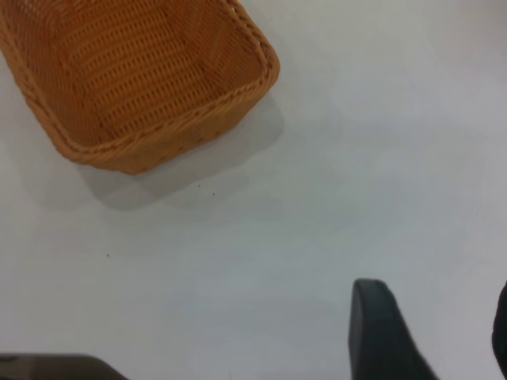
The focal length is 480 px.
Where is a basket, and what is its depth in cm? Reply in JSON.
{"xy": [135, 76], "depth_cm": 50.2}
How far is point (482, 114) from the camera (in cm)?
48.5
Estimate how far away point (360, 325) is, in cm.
10.7
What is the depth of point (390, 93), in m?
0.497
